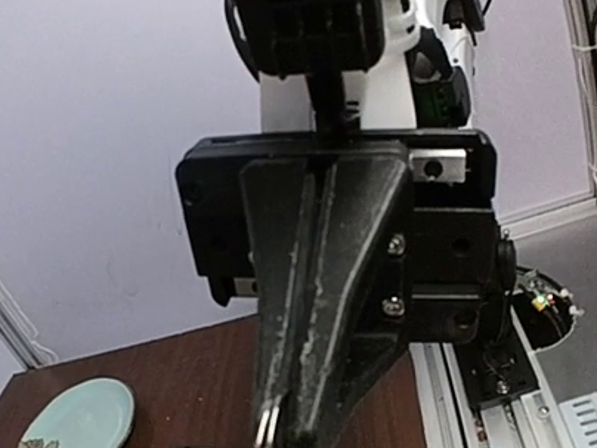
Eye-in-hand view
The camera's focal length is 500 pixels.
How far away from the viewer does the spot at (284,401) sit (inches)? 3.6 in
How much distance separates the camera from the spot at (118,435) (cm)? 53.8 cm
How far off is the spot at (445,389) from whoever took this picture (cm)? 46.0 cm
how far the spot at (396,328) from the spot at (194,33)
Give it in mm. 535 mm
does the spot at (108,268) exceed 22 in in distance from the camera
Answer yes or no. yes
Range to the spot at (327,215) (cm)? 12.0 cm
